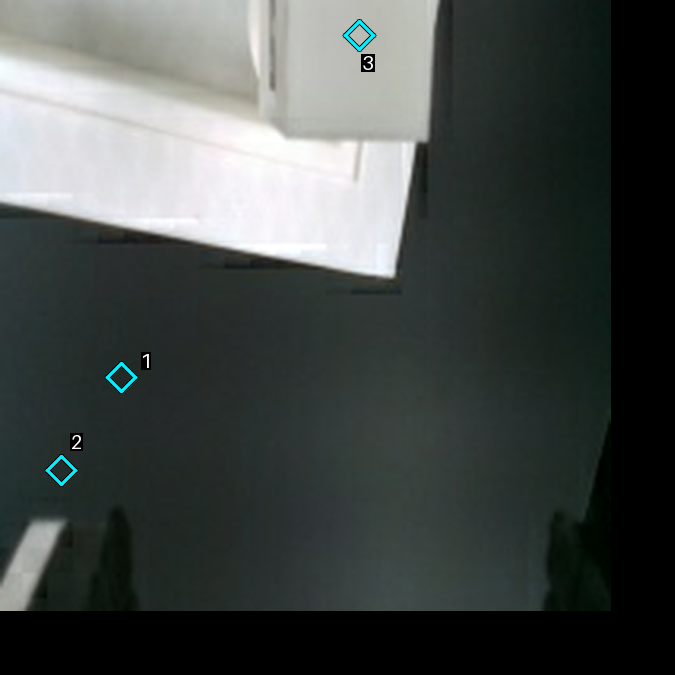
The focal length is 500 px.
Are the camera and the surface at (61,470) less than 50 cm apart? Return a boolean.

True

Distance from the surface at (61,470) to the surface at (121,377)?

About 3.6 cm.

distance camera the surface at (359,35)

About 9.9 cm.

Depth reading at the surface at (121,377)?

About 21.5 cm.

